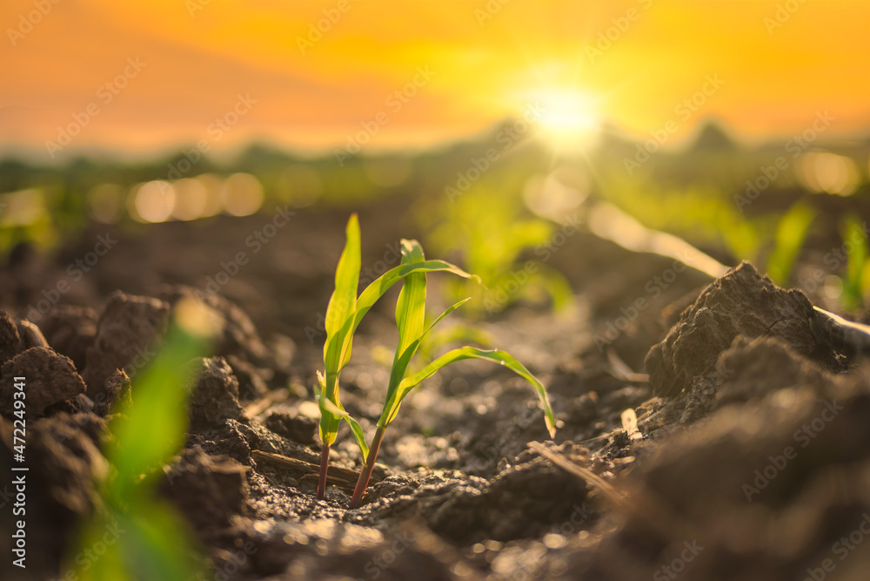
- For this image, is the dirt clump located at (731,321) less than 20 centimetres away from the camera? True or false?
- false
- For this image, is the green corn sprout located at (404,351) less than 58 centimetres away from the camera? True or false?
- true
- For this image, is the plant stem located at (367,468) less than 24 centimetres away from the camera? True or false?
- false
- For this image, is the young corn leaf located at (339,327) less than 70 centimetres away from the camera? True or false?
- true
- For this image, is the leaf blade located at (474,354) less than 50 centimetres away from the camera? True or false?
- true
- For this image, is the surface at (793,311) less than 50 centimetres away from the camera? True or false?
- true
